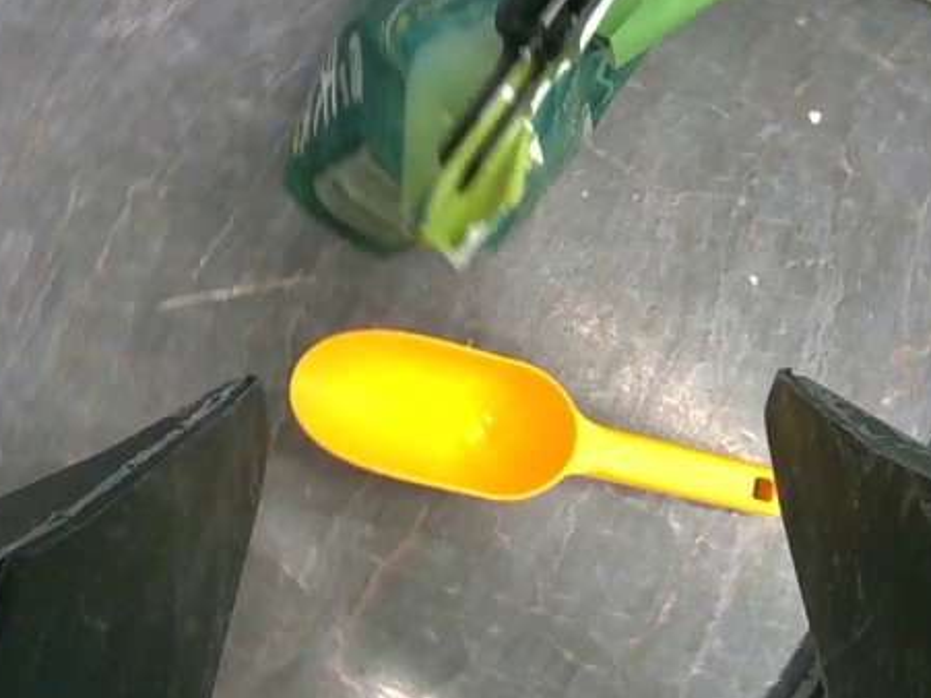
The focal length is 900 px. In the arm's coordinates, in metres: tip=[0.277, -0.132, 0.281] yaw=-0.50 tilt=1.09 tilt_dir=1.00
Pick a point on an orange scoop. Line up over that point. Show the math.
Orange scoop: at (438, 414)
Spot straight below the gripper: (443, 446)
Gap right in the picture ~ -0.002 m
Gap up in the picture ~ 0.014 m
Picture right, in the arm's axes = (cos(yaw), sin(yaw)) = (cos(-0.50), sin(-0.50)) = (0.878, -0.479)
Picture up, in the arm's axes = (-sin(yaw), cos(yaw)) = (0.479, 0.878)
Move = gap right * picture right + gap up * picture up = -0.002 * (0.878, -0.479) + 0.014 * (0.479, 0.878) = (0.005, 0.013) m
New position = tip + move = (0.277, -0.132) + (0.005, 0.013) = (0.282, -0.119) m
Distance to move = sqrt(0.005**2 + 0.013**2) = 0.014 m
Lined up already (within 0.02 m)? 0.014 < 0.02, so yes
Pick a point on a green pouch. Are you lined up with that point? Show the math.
Green pouch: at (413, 56)
Spot straight below the gripper: (443, 446)
Gap right in the picture ~ -0.017 m
Gap up in the picture ~ 0.130 m
Picture right, in the arm's axes = (cos(yaw), sin(yaw)) = (cos(-0.50), sin(-0.50)) = (0.878, -0.479)
Picture up, in the arm's axes = (-sin(yaw), cos(yaw)) = (0.479, 0.878)
Move = gap right * picture right + gap up * picture up = -0.017 * (0.878, -0.479) + 0.130 * (0.479, 0.878) = (0.047, 0.122) m
New position = tip + move = (0.277, -0.132) + (0.047, 0.122) = (0.324, -0.010) m
Distance to move = sqrt(0.047**2 + 0.122**2) = 0.131 m
Lined up (within 0.02 m)? 0.131 >= 0.02, so no
